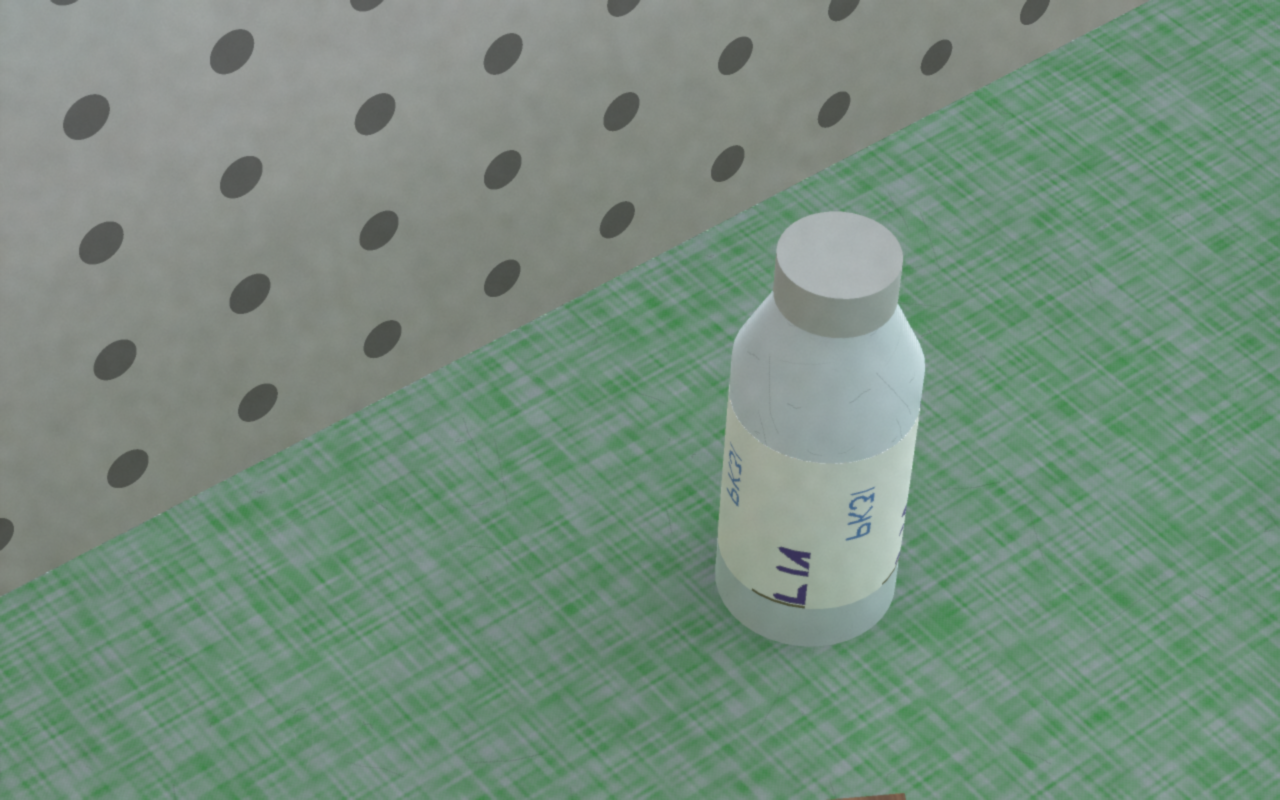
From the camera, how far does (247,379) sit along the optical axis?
110.3 centimetres

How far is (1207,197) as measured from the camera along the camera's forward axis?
96.0 centimetres

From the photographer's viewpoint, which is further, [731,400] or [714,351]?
[714,351]

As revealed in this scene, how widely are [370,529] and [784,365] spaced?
0.14 metres

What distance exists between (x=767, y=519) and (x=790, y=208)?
0.553 feet

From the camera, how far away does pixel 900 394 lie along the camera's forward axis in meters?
0.78

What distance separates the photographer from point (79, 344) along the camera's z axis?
1038 mm

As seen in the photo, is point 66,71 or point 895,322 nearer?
point 895,322

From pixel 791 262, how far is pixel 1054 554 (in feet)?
0.46

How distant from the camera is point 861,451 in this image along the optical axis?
30.87 inches

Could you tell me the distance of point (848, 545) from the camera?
0.81 m

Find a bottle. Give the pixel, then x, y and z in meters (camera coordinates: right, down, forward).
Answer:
[820, 437], at (0.043, 0.009, 0.779)

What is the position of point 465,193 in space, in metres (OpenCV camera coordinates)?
(-0.060, -0.071, 1.118)

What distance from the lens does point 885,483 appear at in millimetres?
798

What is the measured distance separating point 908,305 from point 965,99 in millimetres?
93

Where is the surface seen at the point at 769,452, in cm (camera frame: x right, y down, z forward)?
(3.1, 1.3, 78.9)

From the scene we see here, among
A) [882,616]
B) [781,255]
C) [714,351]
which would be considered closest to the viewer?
[781,255]

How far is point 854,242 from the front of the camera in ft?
2.53
